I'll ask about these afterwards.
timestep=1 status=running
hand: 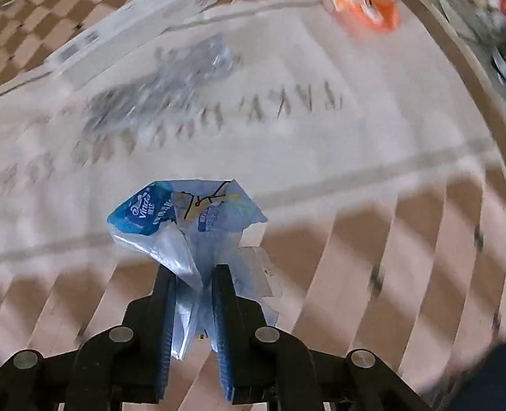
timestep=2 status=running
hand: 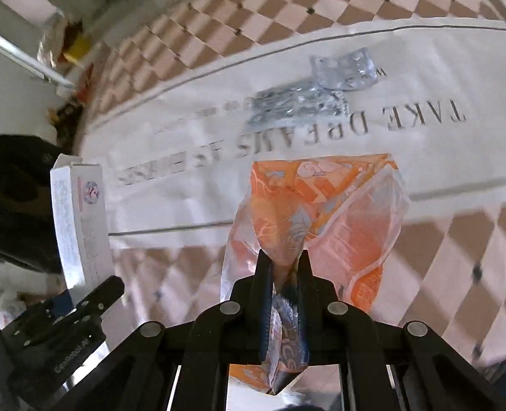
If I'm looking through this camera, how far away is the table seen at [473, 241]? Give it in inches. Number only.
7.0

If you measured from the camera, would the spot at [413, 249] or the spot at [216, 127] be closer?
spot at [413, 249]

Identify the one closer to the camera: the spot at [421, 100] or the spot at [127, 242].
spot at [421, 100]

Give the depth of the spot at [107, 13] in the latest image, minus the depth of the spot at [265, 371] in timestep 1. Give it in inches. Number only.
108.7

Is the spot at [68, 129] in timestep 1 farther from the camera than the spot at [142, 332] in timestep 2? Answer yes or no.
Yes.

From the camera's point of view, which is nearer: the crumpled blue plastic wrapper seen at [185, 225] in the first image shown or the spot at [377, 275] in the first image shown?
crumpled blue plastic wrapper seen at [185, 225] in the first image shown

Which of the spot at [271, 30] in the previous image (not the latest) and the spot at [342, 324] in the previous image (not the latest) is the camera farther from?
spot at [271, 30] in the previous image (not the latest)

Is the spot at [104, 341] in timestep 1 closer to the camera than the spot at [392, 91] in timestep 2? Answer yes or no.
Yes.

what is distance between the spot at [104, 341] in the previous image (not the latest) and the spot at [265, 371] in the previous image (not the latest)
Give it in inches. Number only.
1.6

